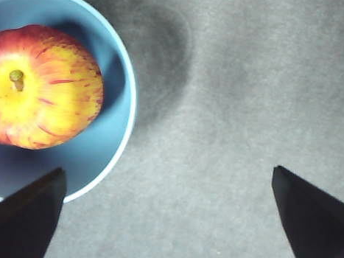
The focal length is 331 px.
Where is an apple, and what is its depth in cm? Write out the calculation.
Position in the image: (32, 86)
Edge pixels: (18, 29), (44, 148)
Span in pixels = √((44 - 18)² + (148 - 29)²) = 122 px
Real span ≈ 6.6 cm
Distance = focal length · real span / span in pixels = 331 · 6.6 / 122 = 17.9 cm
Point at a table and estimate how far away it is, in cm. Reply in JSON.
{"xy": [259, 54], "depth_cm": 21.9}
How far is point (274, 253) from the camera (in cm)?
22.0
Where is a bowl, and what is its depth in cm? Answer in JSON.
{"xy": [98, 151], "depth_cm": 20.8}
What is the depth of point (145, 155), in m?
0.231
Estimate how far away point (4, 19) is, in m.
0.204
